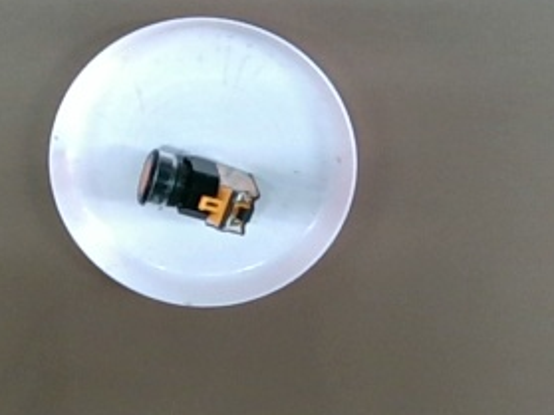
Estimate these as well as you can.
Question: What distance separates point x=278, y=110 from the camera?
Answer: 0.465 meters

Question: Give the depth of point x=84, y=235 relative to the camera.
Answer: 0.477 meters

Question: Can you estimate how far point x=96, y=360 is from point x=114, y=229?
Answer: 0.103 meters

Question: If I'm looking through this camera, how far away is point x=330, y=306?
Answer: 0.522 meters

